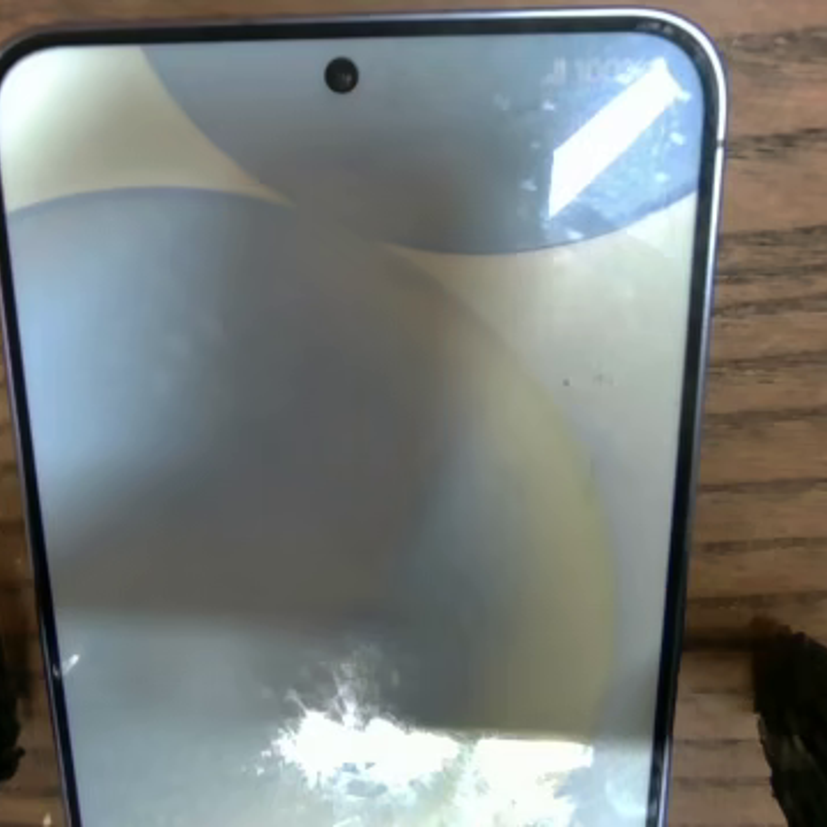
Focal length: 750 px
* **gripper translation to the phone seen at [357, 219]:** left by 0 inches / up by 2 inches / forward by 1 inch
